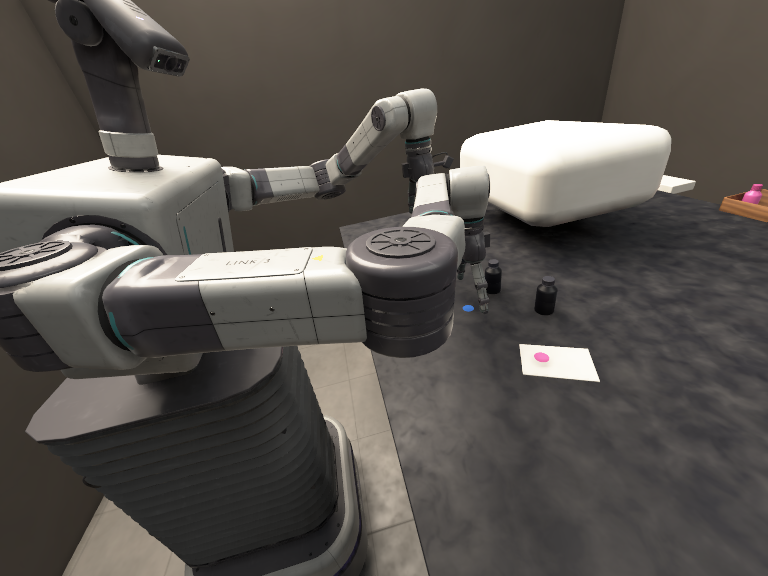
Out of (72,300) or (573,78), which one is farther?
(573,78)

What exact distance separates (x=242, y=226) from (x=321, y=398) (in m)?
1.37

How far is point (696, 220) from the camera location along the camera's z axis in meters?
0.94

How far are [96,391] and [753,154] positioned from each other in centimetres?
278.3

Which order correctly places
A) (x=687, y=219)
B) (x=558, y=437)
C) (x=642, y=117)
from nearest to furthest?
(x=558, y=437) < (x=687, y=219) < (x=642, y=117)

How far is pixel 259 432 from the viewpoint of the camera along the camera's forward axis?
2.003 feet

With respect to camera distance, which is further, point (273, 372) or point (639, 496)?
point (273, 372)

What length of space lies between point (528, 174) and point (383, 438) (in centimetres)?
114.0

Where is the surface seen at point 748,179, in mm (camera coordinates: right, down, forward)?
(1916, -570, 1617)

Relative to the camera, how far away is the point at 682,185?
1.24 m

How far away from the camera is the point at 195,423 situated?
56.1 centimetres

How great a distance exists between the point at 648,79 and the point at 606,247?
6.366 ft

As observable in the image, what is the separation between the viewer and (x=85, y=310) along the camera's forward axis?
0.25 meters

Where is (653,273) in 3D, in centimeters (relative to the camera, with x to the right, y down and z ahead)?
(65.8, -3.5, 75.1)

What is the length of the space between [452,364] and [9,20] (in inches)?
94.82

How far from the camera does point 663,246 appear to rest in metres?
0.85

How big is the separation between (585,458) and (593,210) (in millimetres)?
643

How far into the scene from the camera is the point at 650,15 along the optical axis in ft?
6.15

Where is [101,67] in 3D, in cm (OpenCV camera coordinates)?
(-37.0, -28.9, 40.3)

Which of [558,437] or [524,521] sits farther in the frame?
[558,437]

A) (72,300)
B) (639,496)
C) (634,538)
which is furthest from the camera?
(639,496)

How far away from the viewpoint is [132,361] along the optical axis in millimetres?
290

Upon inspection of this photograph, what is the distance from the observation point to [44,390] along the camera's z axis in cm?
116.0
